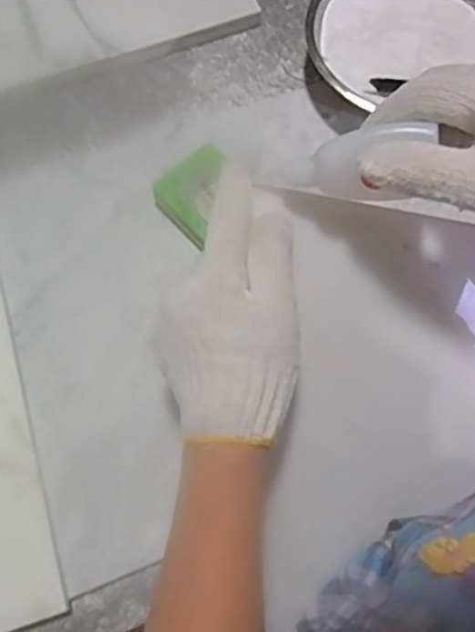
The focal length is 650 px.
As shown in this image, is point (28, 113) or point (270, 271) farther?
point (28, 113)

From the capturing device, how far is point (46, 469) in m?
0.450

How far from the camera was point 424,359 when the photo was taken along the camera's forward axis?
0.422 m

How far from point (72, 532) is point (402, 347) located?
246 mm

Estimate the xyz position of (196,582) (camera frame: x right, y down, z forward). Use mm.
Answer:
(-19, 122, 313)

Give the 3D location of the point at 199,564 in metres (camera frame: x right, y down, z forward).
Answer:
(-0.018, 0.115, 0.316)

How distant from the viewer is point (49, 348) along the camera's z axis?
18.61 inches

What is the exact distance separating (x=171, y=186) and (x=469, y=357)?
0.792ft

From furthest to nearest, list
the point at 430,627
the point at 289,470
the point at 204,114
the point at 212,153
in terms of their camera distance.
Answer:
1. the point at 204,114
2. the point at 212,153
3. the point at 289,470
4. the point at 430,627

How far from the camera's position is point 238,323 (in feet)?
1.095

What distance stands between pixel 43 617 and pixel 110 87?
0.401m

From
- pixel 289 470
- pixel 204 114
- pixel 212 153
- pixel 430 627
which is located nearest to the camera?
pixel 430 627

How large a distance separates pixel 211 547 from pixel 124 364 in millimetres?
187

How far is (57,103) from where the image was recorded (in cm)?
53.6

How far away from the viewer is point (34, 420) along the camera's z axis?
1.499ft

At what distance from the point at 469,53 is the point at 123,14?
0.293 m

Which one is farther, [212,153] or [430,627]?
[212,153]

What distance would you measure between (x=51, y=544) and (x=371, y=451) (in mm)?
216

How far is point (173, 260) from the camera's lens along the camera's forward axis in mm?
497

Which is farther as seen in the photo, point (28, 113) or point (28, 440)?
point (28, 113)

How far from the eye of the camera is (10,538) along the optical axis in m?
0.437

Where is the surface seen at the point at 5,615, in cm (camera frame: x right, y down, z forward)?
(-14.6, 18.7, 43.1)

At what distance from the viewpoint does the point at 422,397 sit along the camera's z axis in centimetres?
43.5
